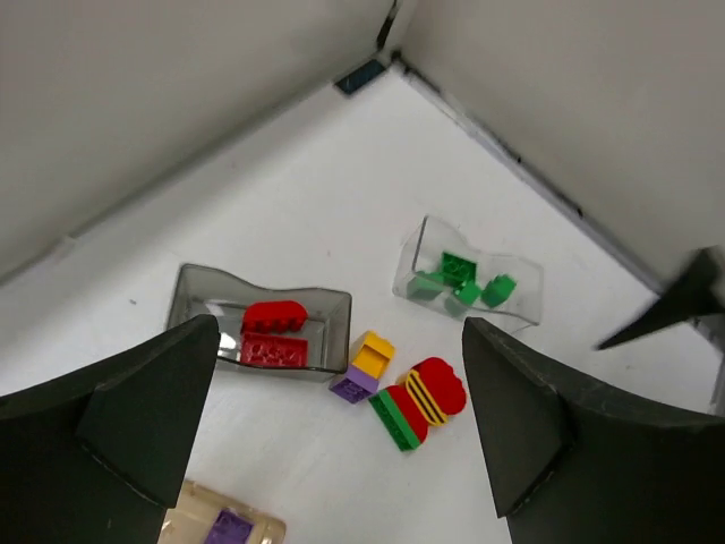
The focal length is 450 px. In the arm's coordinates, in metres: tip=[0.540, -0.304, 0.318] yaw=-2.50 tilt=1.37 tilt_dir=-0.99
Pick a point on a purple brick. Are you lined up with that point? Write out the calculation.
Purple brick: at (356, 385)
Going straight down, the gripper lands at: (243, 439)
Offset right in the picture ≈ 0.094 m
Offset up in the picture ≈ 0.047 m
Picture right, in the arm's axes = (cos(yaw), sin(yaw)) = (cos(-2.50), sin(-2.50)) = (-0.801, -0.598)
Picture up, in the arm's axes = (-sin(yaw), cos(yaw)) = (0.598, -0.801)
Move = offset right * picture right + offset up * picture up = 0.094 * (-0.801, -0.598) + 0.047 * (0.598, -0.801) = (-0.047, -0.094) m
Target = tip + move = (0.540, -0.304) + (-0.047, -0.094) = (0.493, -0.398) m
Distance to move = sqrt((-0.047)^2 + (-0.094)^2) = 0.105 m
Lined up (within 0.02 m)? 0.105 >= 0.02, so no
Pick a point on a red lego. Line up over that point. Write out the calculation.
Red lego: at (280, 316)
Going straight down, the gripper lands at: (243, 439)
Offset right in the picture ≈ 0.018 m
Offset up in the picture ≈ 0.110 m
Picture right, in the arm's axes = (cos(yaw), sin(yaw)) = (cos(-2.50), sin(-2.50)) = (-0.801, -0.598)
Picture up, in the arm's axes = (-sin(yaw), cos(yaw)) = (0.598, -0.801)
Move = offset right * picture right + offset up * picture up = 0.018 * (-0.801, -0.598) + 0.110 * (0.598, -0.801) = (0.051, -0.099) m
Target = tip + move = (0.540, -0.304) + (0.051, -0.099) = (0.591, -0.403) m
Distance to move = sqrt(0.051^2 + (-0.099)^2) = 0.111 m
Lined up already (within 0.02 m)? 0.111 >= 0.02, so no
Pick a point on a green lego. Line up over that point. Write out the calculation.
Green lego: at (502, 286)
Going straight down, the gripper lands at: (243, 439)
Offset right in the picture ≈ 0.281 m
Offset up in the picture ≈ 0.184 m
Picture right, in the arm's axes = (cos(yaw), sin(yaw)) = (cos(-2.50), sin(-2.50)) = (-0.801, -0.598)
Picture up, in the arm's axes = (-sin(yaw), cos(yaw)) = (0.598, -0.801)
Move = offset right * picture right + offset up * picture up = 0.281 * (-0.801, -0.598) + 0.184 * (0.598, -0.801) = (-0.115, -0.315) m
Target = tip + move = (0.540, -0.304) + (-0.115, -0.315) = (0.425, -0.619) m
Distance to move = sqrt((-0.115)^2 + (-0.315)^2) = 0.335 m
Lined up already (within 0.02 m)? 0.335 >= 0.02, so no
